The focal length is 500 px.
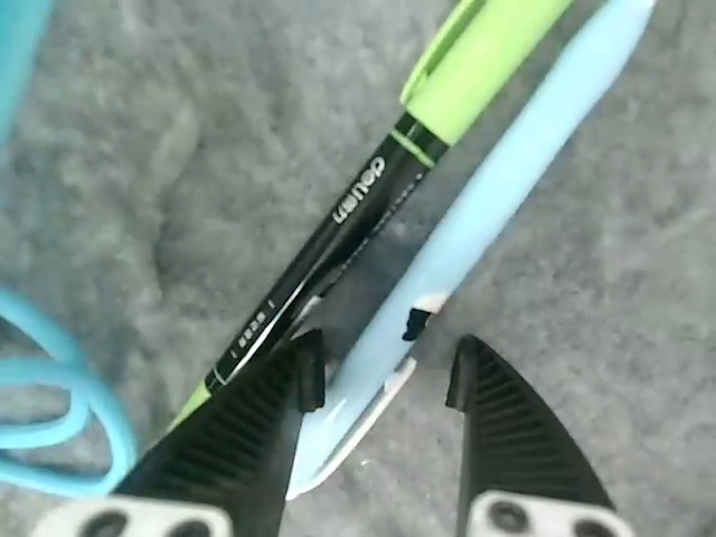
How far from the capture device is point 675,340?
0.121 metres

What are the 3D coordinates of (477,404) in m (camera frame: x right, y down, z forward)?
(0.022, 0.027, 0.101)

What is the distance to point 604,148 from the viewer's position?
10.7 cm

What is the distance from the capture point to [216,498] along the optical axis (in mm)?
80

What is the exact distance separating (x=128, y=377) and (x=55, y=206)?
44 millimetres

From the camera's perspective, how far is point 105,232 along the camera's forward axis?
114 mm

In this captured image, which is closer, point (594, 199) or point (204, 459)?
point (204, 459)

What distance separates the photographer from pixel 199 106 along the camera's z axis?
0.105 meters

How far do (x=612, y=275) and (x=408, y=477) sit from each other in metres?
0.072

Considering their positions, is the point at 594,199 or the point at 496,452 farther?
the point at 594,199

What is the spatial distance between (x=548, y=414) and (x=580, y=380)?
31mm

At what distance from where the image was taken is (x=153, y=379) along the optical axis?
125 millimetres

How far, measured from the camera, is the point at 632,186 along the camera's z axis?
4.31 inches

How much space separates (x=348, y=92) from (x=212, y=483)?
3.06 inches

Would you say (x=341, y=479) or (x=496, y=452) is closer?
(x=496, y=452)

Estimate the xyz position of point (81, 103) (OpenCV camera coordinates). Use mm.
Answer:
(-60, -34, 105)

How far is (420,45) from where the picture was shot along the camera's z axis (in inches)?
4.00

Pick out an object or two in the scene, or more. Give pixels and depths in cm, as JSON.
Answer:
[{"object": "pale blue pen", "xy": [503, 190], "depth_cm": 10.3}, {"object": "green-and-black pen", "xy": [336, 235], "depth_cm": 10.8}, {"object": "grey table covering", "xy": [627, 280], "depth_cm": 11.6}]
